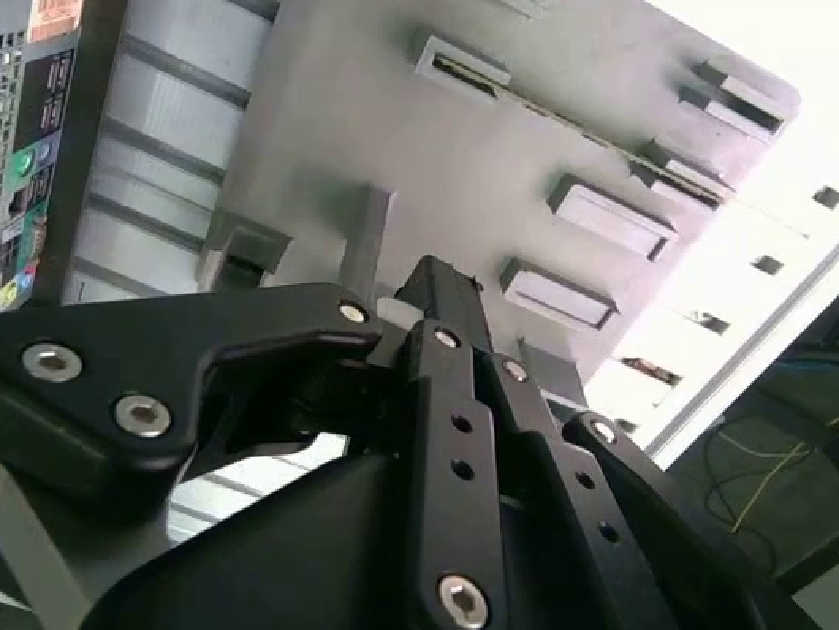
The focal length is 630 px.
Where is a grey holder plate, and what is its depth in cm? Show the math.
Position in the image: (344, 117)
Endpoints: (259, 74), (710, 207)
Size in pixels = sqrt((710 - 259)**2 + (207 - 74)**2) = 470 px
Physical size ~ 20.2 cm
Distance from the camera = focal length * physical size / size in pixels = 630 * 20.2 / 470 = 27.1 cm
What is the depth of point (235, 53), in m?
0.269
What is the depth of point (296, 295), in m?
0.113
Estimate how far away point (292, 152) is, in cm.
28.6
